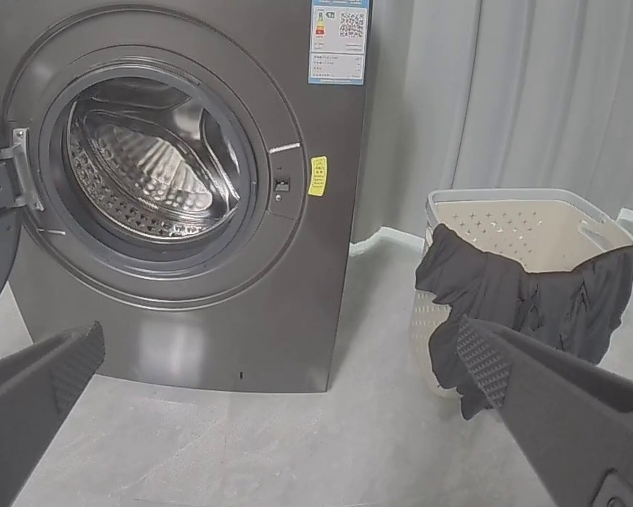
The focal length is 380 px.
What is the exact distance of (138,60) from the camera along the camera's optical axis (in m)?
0.39

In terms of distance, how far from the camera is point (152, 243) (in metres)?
0.63

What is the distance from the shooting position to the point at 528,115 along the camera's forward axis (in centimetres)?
109.5

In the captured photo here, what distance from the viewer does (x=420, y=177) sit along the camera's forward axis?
1166 millimetres

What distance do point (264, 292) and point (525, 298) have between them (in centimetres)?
41.2

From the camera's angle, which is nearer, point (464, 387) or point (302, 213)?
point (302, 213)

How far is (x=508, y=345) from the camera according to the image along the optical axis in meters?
0.09

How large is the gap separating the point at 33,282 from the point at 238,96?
507 mm

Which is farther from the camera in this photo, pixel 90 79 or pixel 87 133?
pixel 87 133

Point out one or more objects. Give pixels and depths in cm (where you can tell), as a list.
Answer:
- machine (171, 133)
- basket (530, 221): 84.3 cm
- clothes (524, 300): 58.9 cm

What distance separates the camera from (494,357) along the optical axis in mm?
97

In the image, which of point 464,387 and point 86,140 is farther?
point 464,387

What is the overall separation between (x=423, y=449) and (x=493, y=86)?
94.6 centimetres

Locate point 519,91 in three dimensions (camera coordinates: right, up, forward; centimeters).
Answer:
(61.5, 44.0, 99.5)

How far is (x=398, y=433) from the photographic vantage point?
0.74 meters

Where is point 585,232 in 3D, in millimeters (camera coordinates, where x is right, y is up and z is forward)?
(596, 13, 773)

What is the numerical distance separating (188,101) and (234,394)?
57.8 cm

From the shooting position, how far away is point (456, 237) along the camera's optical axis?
24.80 inches
